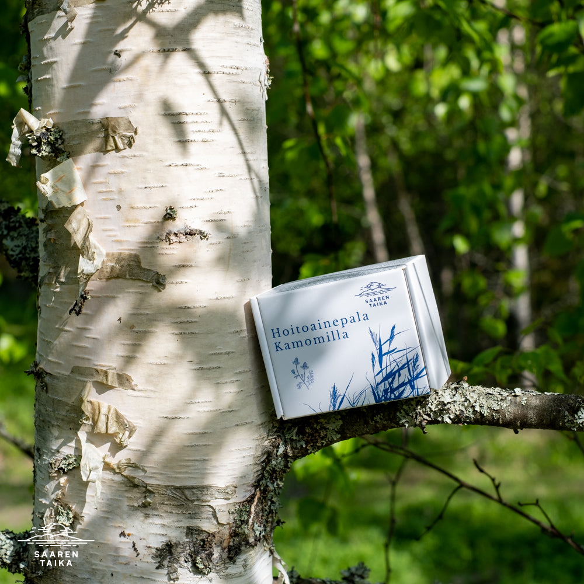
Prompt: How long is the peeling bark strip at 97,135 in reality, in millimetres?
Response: My estimate is 40 millimetres.

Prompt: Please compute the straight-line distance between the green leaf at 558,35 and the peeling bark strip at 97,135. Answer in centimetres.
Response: Somewhere around 41.4 centimetres.

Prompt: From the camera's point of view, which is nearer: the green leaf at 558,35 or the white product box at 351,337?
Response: The white product box is closer to the camera.

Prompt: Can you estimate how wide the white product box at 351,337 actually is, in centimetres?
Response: Best guess: 7.5 centimetres.

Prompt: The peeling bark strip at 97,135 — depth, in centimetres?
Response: Close to 44.9 centimetres.

